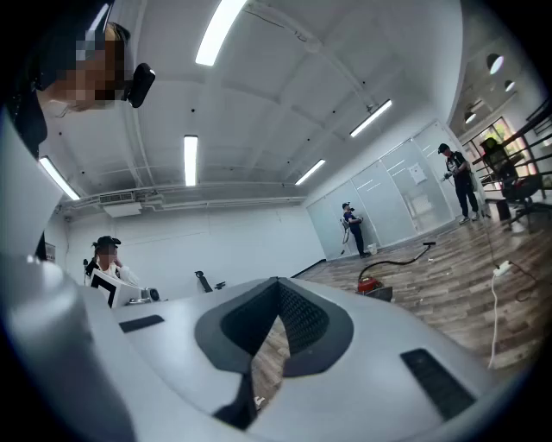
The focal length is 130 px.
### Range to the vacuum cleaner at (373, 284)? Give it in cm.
107.3 cm

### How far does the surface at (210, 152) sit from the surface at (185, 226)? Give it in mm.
2133 mm

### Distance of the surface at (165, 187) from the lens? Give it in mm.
2597 mm

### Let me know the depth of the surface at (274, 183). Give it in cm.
397.5 cm

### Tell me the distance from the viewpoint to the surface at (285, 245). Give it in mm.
4562 mm

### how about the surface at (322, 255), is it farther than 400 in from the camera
no

